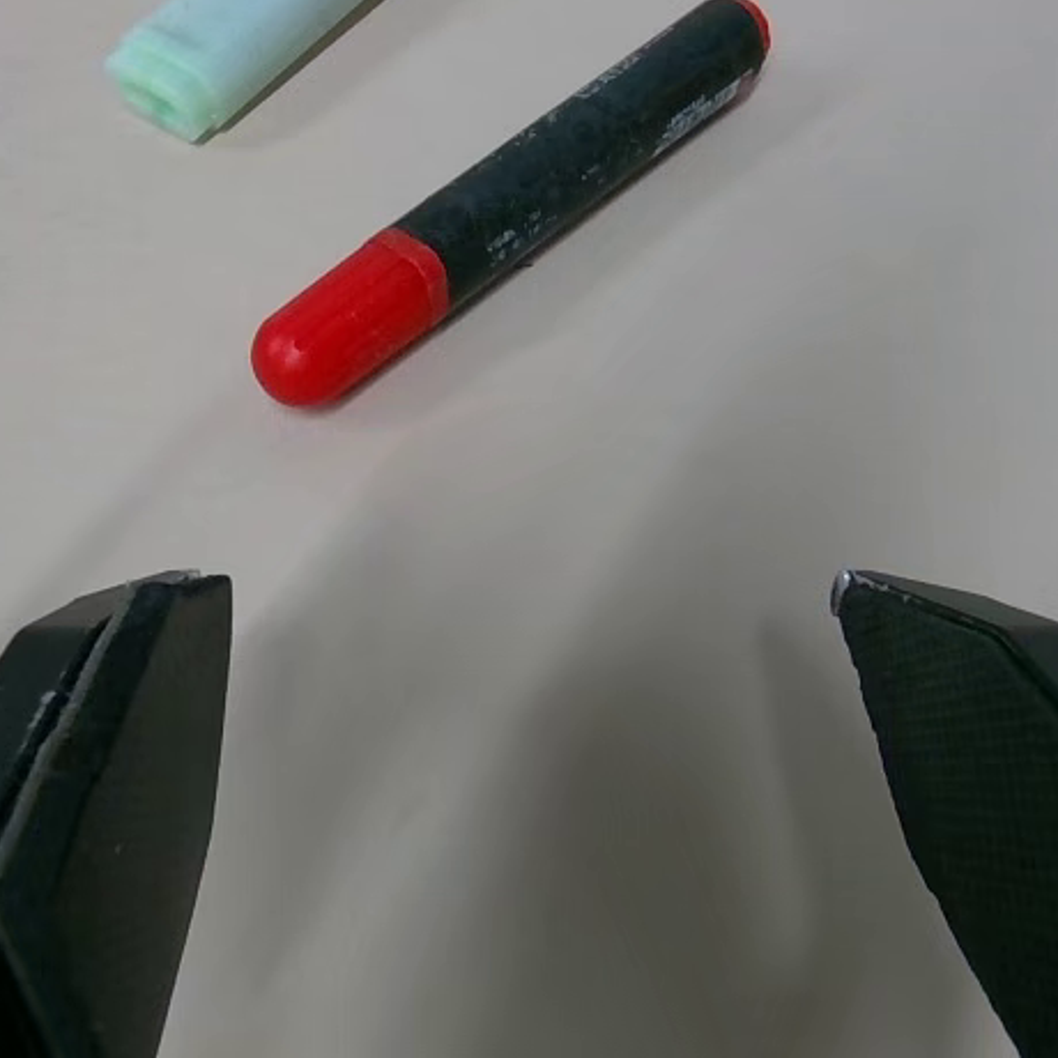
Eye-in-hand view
the marker @ (509, 205) width across	1.7 cm
distance from camera to the marker @ (509, 205)	15.2 cm
